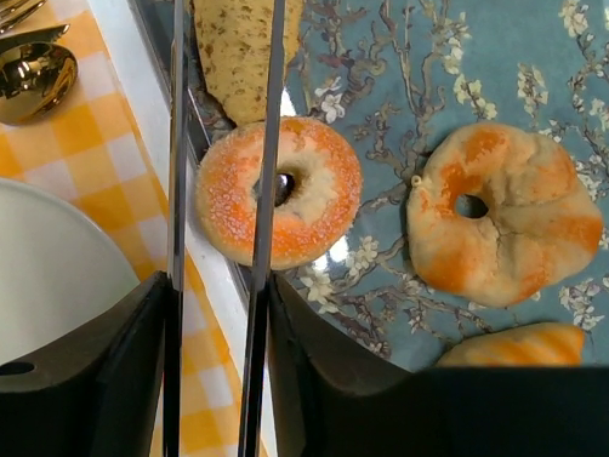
(1) After spinning the image a half circle, would the tray at 529,4 lie left or right of centre?
Solution: Left.
(2) To centre the tray at 529,4 in a zoomed-in view, which direction should the view window pan, right or left?
Solution: Right.
